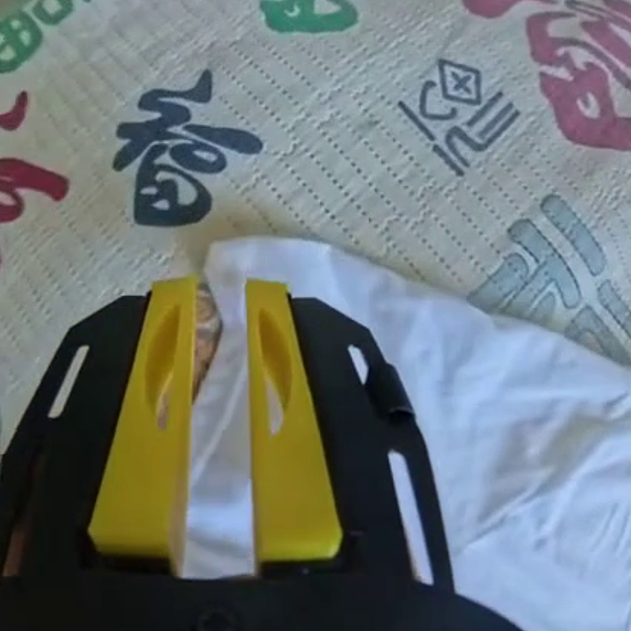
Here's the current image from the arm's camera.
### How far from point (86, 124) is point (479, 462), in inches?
12.7

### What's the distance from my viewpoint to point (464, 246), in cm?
25.1

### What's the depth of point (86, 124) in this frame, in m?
0.229

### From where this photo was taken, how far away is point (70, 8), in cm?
23.1

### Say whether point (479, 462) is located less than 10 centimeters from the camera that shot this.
nope

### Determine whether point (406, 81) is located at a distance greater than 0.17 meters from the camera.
yep

